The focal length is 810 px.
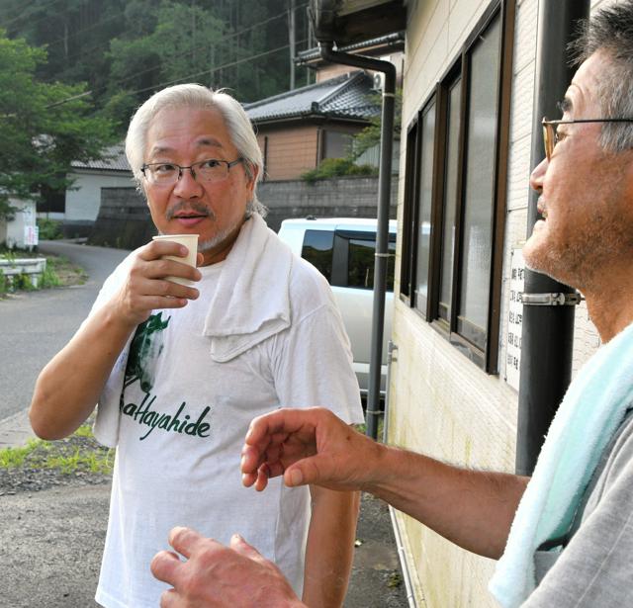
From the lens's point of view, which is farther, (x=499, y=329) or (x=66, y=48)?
(x=66, y=48)

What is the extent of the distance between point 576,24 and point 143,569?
5.46ft

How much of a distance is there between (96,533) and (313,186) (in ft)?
73.1

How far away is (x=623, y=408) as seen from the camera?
3.11ft

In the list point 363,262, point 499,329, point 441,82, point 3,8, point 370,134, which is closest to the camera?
point 499,329

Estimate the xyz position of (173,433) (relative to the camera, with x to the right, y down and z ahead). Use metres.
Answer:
(-0.37, 0.33, 2.09)

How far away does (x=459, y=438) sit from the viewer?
329 centimetres

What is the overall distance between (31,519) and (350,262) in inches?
204

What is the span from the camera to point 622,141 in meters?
1.17

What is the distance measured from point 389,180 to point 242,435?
210 inches

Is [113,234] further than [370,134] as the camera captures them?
Yes

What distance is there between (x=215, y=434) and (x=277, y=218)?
2712cm

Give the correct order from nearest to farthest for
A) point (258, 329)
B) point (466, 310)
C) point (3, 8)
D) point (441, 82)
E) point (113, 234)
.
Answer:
point (258, 329) < point (466, 310) < point (441, 82) < point (113, 234) < point (3, 8)

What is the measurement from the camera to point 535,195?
1820 millimetres

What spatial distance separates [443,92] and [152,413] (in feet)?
9.12

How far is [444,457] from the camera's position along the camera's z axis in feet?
12.1

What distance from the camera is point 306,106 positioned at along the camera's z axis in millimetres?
32469

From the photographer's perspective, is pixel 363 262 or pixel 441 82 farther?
pixel 363 262

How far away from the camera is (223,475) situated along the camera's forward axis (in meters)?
2.06

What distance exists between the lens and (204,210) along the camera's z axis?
7.41ft

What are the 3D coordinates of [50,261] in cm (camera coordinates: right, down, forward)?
(-936, -150, 2858)

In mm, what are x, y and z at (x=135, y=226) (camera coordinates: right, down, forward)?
(-8656, -3679, 38656)

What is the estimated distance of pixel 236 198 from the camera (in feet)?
7.65
